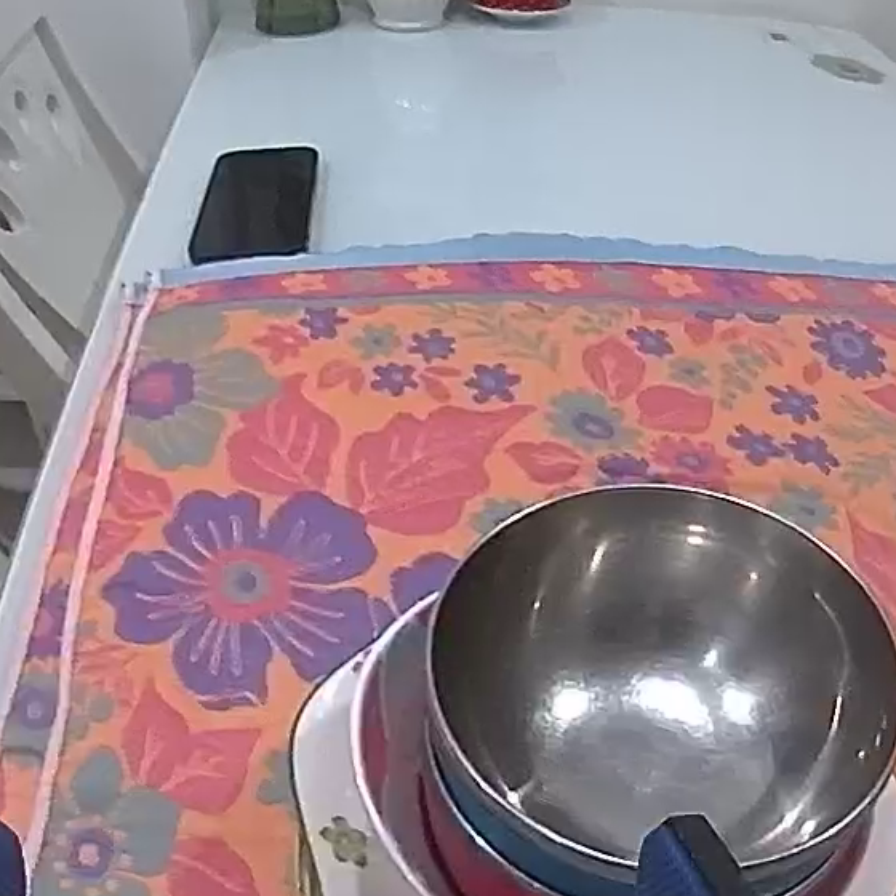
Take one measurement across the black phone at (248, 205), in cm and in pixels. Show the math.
Real size: about 7.9 cm
Opposite edges: (199, 209), (313, 201)
Size in the image = sqrt((313 - 199)^2 + (209 - 201)^2) = 114 px
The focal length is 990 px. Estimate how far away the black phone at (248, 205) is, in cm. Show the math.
Distance = focal length * real size / size in the image = 990 * 7.9 / 114 = 68.6 cm
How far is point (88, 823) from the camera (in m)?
0.337
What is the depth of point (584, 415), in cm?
47.1
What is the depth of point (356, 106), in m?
0.788
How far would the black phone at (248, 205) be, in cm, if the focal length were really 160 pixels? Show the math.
Distance = focal length * real size / size in the image = 160 * 7.9 / 114 = 11.1 cm
